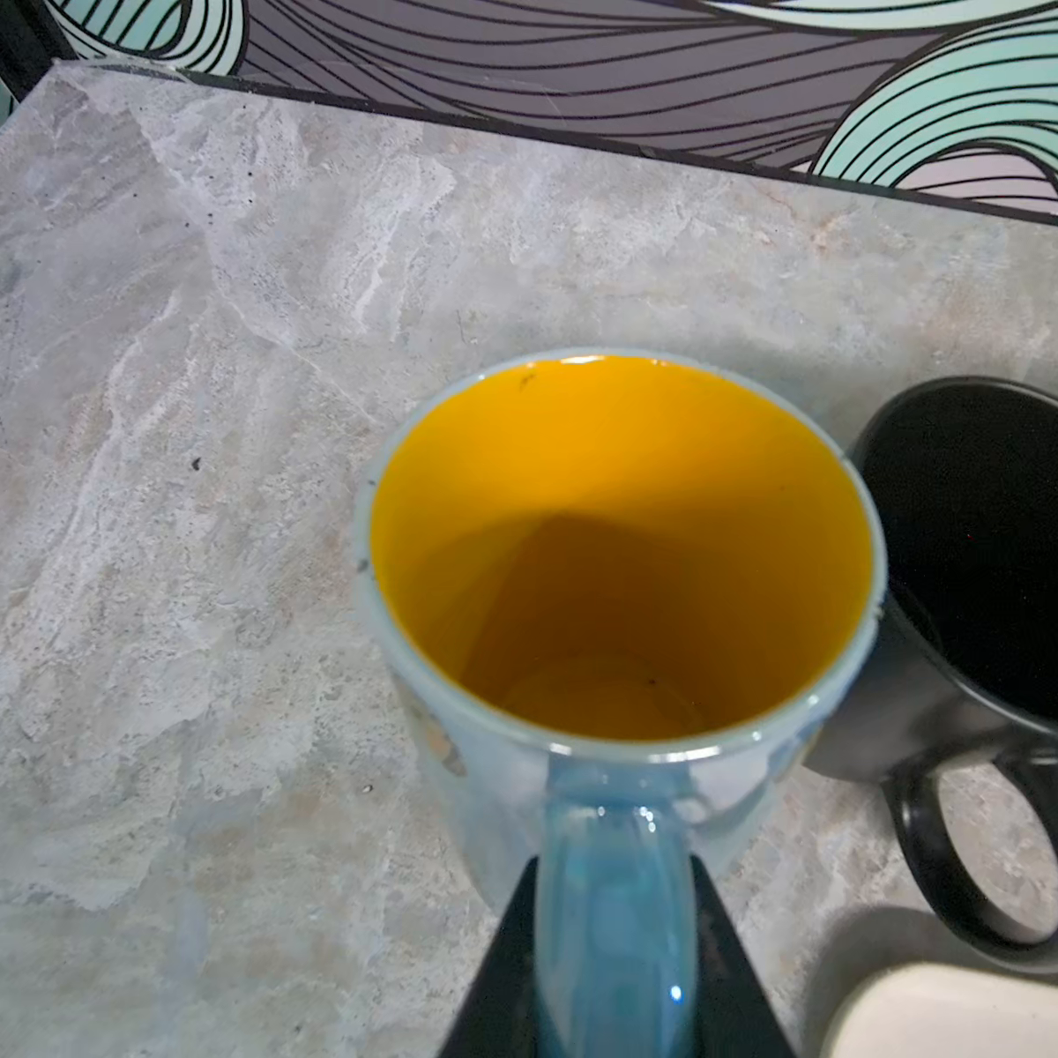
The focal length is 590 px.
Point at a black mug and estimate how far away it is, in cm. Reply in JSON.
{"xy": [968, 685], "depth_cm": 11.7}
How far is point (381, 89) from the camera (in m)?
0.345
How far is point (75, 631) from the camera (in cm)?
20.0
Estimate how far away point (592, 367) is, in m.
0.106
